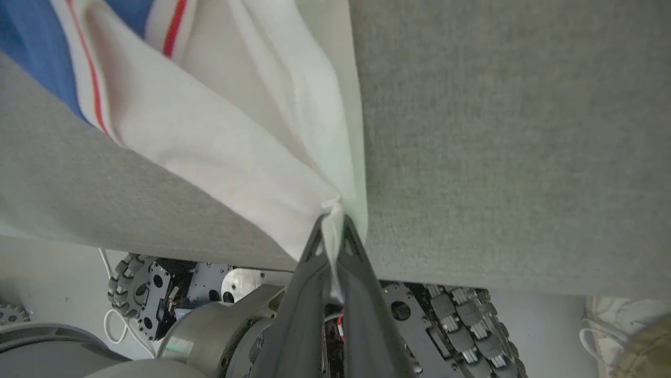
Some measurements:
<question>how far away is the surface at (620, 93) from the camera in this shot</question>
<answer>The surface at (620, 93) sits about 7.2 centimeters away.</answer>
